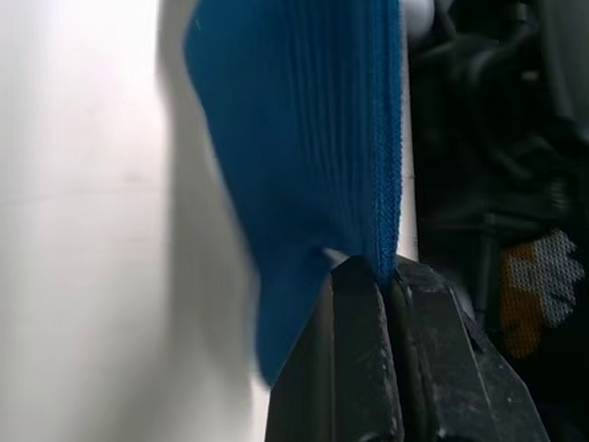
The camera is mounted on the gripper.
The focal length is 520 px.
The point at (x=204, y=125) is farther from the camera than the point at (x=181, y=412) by 3 cm.
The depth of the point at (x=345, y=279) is 8 cm.
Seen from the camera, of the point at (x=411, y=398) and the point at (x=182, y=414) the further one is the point at (x=182, y=414).
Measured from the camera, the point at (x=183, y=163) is 16 cm away.
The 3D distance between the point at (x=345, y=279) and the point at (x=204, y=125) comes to 10 cm.
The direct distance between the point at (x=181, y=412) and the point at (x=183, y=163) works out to 7 cm.
